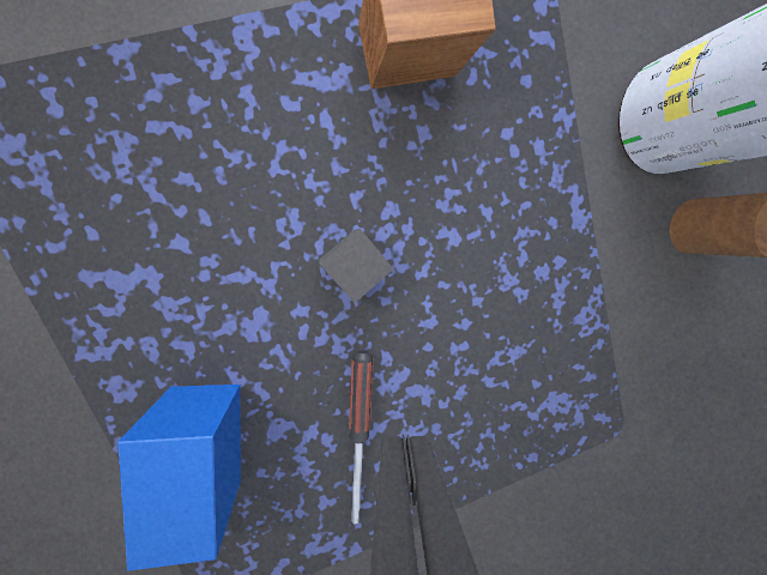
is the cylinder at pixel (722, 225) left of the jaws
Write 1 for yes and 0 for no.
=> 0
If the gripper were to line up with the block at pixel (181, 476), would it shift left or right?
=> left
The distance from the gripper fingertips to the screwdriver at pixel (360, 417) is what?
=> 10.0 cm
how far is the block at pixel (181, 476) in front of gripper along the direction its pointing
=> 3.3 cm
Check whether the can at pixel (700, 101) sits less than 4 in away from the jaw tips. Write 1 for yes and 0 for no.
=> 0
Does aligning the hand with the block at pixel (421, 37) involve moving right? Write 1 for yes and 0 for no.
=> 1
